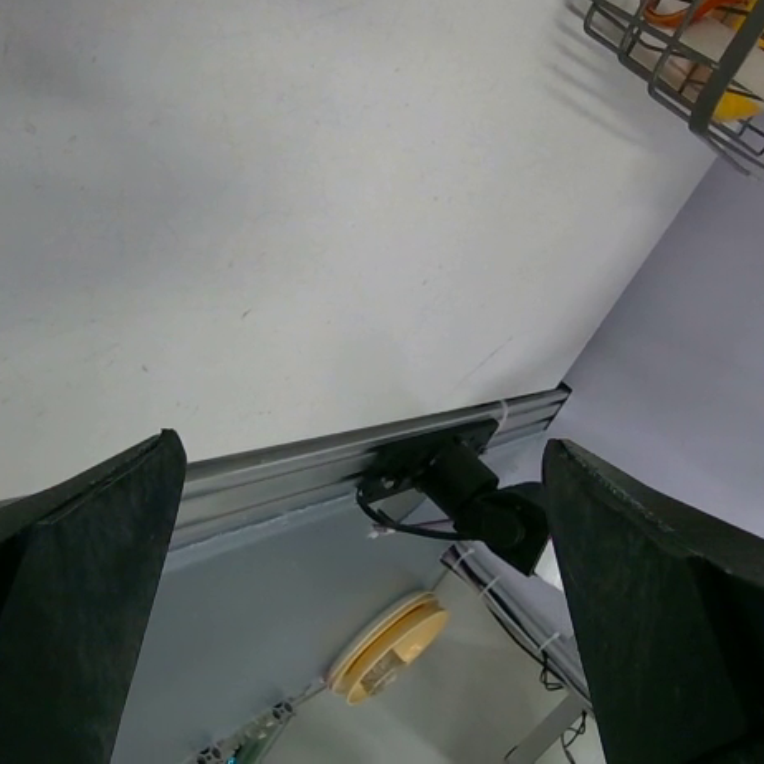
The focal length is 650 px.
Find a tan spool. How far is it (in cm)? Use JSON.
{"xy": [394, 640], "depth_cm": 90.6}
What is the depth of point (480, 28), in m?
0.329
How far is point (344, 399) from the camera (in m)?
0.476
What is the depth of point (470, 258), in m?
0.468
